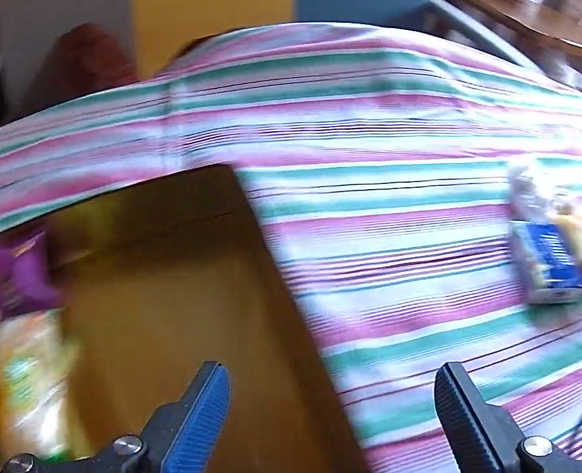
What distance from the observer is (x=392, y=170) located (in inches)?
14.56

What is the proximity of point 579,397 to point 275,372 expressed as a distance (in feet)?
0.741

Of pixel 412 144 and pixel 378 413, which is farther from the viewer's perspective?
pixel 412 144

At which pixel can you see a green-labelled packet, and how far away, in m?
[28,391], 0.186 m

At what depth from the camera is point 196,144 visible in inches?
15.07

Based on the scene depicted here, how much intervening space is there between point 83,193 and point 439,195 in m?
0.337

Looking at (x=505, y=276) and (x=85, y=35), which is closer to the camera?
(x=505, y=276)

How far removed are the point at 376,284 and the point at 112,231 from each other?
205 millimetres

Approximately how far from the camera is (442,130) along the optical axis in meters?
0.426

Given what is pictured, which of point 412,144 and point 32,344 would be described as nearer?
point 32,344

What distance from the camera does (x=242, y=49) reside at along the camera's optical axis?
472mm

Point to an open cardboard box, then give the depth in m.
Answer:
(238, 366), 0.235 m

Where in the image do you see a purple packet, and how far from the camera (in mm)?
(21, 274), 231 mm

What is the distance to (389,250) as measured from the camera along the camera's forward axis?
302mm

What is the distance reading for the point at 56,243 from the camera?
266 mm

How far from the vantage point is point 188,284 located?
0.274 meters

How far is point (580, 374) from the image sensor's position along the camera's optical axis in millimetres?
225

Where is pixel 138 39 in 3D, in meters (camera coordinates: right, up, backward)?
(-0.371, 0.470, -0.799)

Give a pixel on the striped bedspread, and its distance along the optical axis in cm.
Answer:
(402,124), 42.3 cm

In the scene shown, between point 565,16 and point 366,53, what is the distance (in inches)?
52.92

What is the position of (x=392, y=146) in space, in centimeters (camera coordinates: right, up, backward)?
(10.6, 9.6, -39.5)
